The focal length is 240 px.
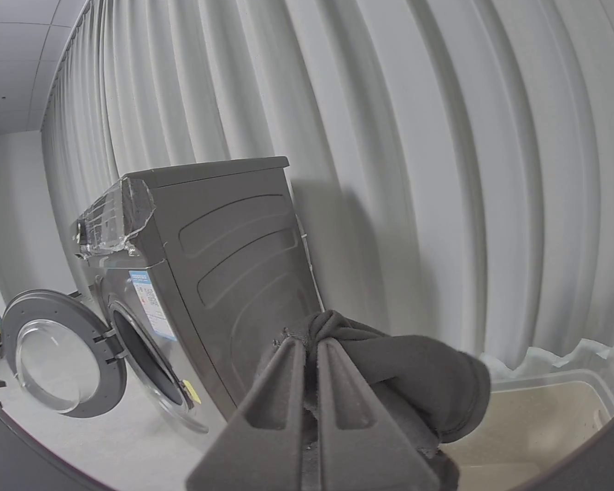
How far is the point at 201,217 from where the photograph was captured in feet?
1.183

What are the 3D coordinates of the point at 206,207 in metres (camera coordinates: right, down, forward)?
(-0.164, -0.059, 0.369)

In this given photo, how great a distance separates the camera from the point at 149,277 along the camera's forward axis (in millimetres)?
284

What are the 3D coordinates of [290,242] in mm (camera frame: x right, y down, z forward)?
(-39, -6, 576)

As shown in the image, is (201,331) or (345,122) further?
(345,122)

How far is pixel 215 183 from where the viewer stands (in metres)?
0.388

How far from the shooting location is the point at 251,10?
0.558 m

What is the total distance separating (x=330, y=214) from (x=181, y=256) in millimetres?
524

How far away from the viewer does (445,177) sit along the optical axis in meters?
0.557

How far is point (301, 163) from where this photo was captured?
710mm

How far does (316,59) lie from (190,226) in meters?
0.622

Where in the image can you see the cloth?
[406, 377]

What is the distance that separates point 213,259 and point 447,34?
729 mm

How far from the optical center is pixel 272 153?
0.801 metres

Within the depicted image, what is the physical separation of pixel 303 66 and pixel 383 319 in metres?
0.889

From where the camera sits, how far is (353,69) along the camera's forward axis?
551 millimetres

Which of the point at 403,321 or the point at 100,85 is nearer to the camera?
the point at 403,321

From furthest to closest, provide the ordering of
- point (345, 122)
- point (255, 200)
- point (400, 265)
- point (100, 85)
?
point (100, 85) → point (400, 265) → point (345, 122) → point (255, 200)
